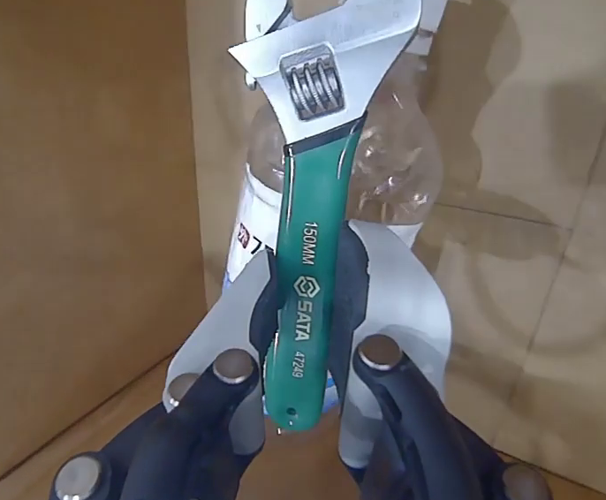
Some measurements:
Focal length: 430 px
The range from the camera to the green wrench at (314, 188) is 10.8 centimeters.
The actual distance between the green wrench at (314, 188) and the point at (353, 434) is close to 5.8 centimeters.
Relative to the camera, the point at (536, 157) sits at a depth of 14.3 centimeters.
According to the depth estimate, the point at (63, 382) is 18.9 centimeters from the camera.
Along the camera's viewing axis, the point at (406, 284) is 9.8 centimeters out.
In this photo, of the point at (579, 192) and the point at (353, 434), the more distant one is the point at (579, 192).
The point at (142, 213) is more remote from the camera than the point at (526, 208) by 5.5 centimeters.
